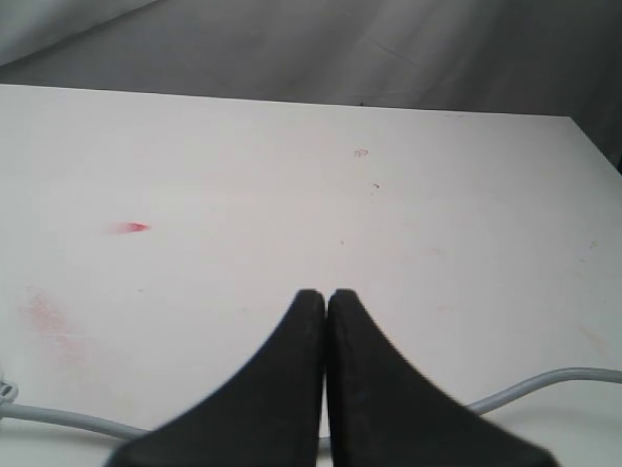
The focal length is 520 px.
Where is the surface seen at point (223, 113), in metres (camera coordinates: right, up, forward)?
(-0.106, 0.145, 0.629)

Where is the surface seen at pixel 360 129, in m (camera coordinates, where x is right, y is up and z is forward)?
(0.058, 0.123, 0.613)

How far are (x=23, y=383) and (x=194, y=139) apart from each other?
0.322 m

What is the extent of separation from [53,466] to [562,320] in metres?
0.334

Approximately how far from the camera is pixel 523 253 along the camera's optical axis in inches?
17.28

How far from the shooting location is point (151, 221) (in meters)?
0.449

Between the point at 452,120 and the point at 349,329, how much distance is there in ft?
1.964

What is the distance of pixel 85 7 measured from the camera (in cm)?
86.5

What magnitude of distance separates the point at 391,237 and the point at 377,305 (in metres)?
0.085

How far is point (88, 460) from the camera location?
0.284 m

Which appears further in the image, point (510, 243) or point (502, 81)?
point (502, 81)

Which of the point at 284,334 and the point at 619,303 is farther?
the point at 619,303

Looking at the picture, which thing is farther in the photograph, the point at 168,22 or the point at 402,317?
the point at 168,22

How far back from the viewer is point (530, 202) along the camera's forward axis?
502mm

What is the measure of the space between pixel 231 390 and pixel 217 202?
41.2 centimetres

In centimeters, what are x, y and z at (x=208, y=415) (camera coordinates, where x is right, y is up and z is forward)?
(-1.3, -2.3, 6.7)

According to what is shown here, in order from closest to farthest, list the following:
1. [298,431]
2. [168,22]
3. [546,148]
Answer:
[298,431] → [546,148] → [168,22]

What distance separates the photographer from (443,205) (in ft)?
1.608

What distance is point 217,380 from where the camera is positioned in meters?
0.326

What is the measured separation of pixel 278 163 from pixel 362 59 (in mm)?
474

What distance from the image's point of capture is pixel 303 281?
400 millimetres

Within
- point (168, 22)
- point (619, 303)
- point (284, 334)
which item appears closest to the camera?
point (284, 334)

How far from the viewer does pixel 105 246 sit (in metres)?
0.421
